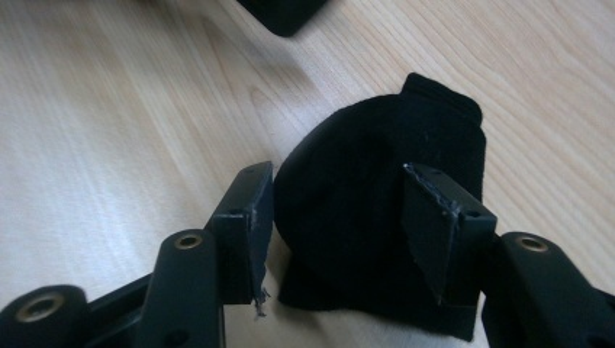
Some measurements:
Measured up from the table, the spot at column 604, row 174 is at 0.0 cm.
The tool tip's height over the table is 2.0 cm.
